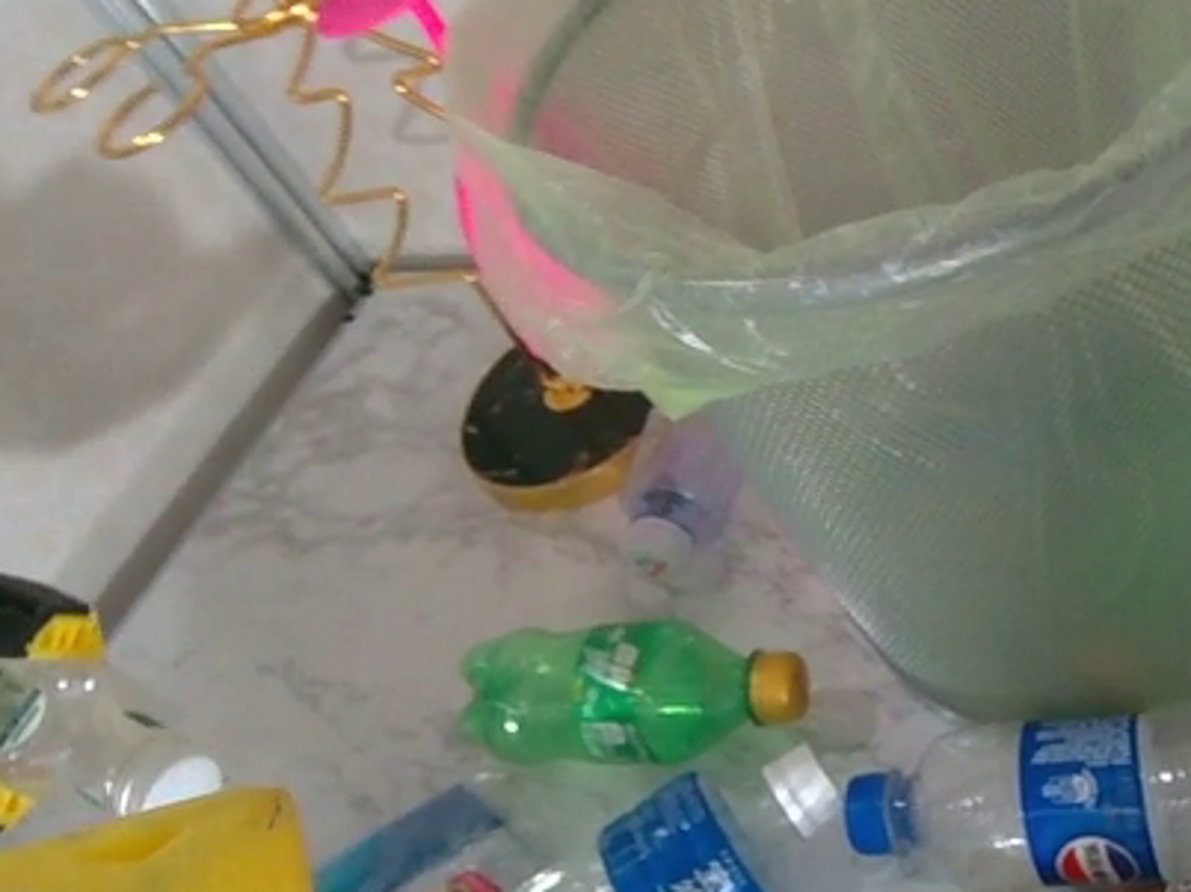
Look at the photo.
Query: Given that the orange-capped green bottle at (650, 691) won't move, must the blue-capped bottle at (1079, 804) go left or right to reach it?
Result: Left.
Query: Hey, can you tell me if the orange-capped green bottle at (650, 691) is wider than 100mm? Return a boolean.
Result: False
